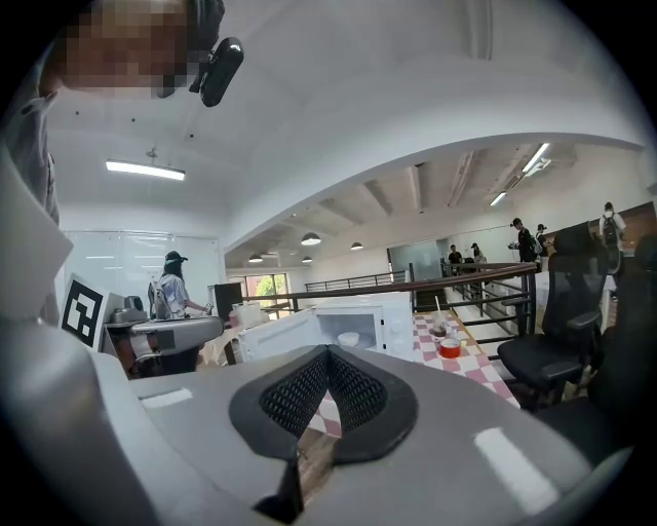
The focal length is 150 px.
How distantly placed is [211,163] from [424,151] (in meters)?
3.534

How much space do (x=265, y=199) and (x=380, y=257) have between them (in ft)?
17.612

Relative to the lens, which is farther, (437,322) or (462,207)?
(462,207)

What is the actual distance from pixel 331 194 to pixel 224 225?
2.911m

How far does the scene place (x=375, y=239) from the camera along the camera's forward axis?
658.3 cm

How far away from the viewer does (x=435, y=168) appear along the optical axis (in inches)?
131.45

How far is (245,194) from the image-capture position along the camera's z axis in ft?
9.044

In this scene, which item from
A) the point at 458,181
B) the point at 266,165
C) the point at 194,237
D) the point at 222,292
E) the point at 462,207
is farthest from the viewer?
the point at 462,207

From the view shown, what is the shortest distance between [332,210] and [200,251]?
4.129 meters

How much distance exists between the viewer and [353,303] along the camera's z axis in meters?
0.698

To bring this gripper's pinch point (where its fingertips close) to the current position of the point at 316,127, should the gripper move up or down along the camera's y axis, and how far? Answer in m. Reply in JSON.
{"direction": "up", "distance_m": 1.991}

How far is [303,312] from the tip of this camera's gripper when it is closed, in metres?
0.592

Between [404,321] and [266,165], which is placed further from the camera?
[266,165]

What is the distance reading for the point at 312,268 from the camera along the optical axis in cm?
757.4

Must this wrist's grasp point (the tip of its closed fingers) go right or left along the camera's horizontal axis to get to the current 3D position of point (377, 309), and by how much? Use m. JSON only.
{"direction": "right", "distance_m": 0.197}

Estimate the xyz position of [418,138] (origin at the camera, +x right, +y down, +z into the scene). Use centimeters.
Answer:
(86.5, -122.8, 112.5)

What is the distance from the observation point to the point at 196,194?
2.729 m

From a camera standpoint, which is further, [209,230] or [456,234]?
[456,234]

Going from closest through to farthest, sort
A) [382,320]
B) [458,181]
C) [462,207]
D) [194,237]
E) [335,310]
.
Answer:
1. [382,320]
2. [335,310]
3. [194,237]
4. [458,181]
5. [462,207]

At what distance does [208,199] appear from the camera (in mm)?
2963

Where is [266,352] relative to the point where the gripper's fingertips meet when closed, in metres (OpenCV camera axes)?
(-0.209, 0.252, 0.370)

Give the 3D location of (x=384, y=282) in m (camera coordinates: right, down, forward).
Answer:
(2.485, 0.751, 6.670)

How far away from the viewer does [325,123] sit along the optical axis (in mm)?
1683

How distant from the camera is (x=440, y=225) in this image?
5185 mm

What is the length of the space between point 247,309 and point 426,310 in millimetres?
1859

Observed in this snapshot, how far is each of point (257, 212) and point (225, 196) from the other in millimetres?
1741

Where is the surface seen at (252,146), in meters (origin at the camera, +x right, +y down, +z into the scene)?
(-1.403, -2.176, 2.260)
